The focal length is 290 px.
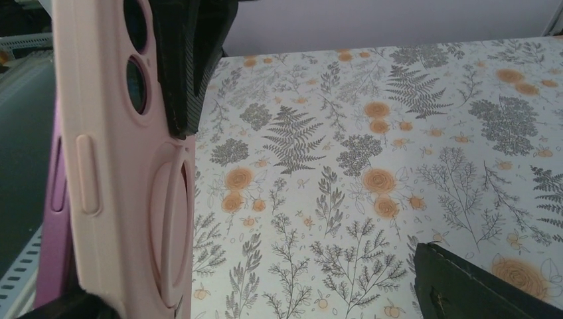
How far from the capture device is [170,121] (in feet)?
0.316

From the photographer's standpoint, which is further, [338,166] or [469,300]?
[338,166]

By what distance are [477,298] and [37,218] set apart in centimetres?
54.1

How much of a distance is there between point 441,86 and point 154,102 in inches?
20.53

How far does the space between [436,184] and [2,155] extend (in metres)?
0.742

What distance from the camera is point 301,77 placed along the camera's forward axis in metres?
0.560

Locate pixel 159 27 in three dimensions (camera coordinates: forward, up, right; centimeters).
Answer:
(8.8, 4.2, -3.8)

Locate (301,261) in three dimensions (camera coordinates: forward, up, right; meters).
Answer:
(0.325, -0.113, 0.022)

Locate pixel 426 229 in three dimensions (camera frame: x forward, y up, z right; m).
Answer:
(0.329, -0.078, 0.167)

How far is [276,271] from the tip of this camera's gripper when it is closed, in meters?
0.243

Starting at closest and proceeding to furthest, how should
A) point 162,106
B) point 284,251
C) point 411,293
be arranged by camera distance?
point 162,106, point 411,293, point 284,251

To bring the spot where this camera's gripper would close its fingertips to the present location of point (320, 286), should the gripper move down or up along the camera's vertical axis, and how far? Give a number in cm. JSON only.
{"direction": "down", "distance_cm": 9.9}

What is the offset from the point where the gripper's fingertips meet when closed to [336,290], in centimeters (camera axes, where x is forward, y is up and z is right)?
(20.4, -10.2, 5.5)

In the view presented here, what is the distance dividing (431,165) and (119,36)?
401 mm

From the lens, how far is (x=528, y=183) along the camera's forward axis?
13.74 inches

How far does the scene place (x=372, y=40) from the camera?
2.125 ft

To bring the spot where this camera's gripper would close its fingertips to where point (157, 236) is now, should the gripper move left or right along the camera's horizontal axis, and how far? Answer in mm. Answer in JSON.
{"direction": "left", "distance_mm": 38}

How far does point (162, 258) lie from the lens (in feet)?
0.270

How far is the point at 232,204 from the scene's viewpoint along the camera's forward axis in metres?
0.389

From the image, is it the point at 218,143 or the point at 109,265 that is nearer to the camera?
the point at 109,265

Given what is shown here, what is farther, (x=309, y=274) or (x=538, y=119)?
(x=538, y=119)

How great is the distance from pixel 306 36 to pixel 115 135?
2.196ft

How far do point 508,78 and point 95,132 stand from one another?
611 mm

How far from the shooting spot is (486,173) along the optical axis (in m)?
0.365

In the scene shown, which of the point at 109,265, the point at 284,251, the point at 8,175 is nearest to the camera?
the point at 109,265

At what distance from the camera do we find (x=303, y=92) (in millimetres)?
530

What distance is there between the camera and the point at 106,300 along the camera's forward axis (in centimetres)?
6.5
